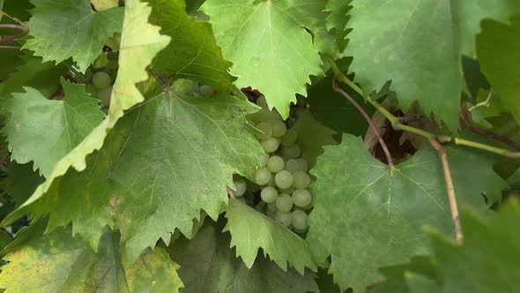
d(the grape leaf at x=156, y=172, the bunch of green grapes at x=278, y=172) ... 122 millimeters.
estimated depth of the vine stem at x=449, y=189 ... 591 millimeters.
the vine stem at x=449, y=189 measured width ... 6 millimeters.
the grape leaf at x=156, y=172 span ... 199 millimeters.
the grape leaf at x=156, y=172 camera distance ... 619 millimeters.
